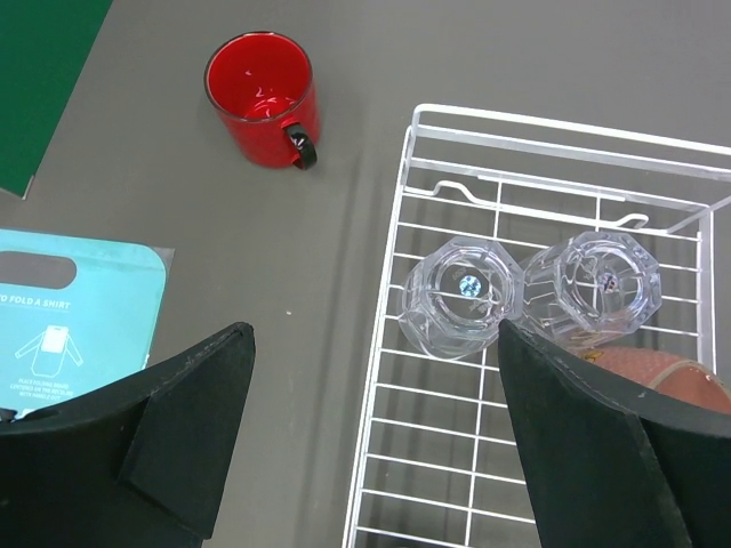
- red mug position in the image: (259, 102)
- the spot at pixel (165, 209) observed depth: 424 mm
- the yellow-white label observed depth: Not in frame
